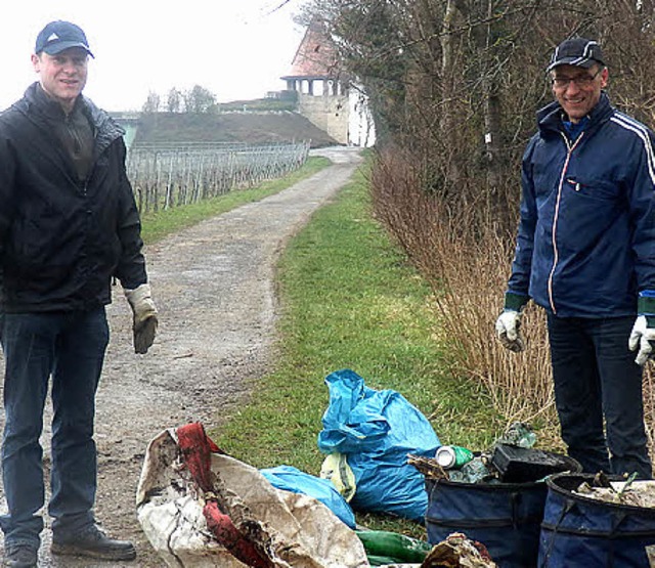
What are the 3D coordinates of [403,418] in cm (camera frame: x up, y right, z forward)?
(-71, 40, 529)

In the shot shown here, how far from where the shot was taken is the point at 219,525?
128 inches

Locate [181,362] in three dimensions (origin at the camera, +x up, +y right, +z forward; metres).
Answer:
(-0.68, -1.26, 8.64)

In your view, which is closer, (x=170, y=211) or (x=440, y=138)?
(x=440, y=138)

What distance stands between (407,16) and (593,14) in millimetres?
7317

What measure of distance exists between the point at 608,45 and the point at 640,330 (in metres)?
6.80

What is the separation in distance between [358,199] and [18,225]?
2669 centimetres

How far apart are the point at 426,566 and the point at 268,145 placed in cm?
5998

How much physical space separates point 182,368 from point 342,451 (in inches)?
141

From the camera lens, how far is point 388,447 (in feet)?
16.5

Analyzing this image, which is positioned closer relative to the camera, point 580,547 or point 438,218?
point 580,547

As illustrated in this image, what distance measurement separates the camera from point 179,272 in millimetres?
14656

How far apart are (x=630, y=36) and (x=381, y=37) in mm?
8816

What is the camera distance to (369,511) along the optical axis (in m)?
5.05

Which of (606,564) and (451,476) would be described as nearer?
(606,564)

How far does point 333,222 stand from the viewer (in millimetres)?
23250

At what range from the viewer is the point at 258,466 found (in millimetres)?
5602

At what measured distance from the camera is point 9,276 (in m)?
4.05

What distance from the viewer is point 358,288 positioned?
13133 millimetres

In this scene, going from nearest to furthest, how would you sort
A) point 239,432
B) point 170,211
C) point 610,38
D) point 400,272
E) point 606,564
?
point 606,564
point 239,432
point 610,38
point 400,272
point 170,211

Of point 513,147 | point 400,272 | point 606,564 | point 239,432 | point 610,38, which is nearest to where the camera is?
point 606,564

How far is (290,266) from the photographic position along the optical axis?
50.2ft

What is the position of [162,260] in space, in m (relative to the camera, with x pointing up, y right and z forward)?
(0.38, -2.65, 16.06)
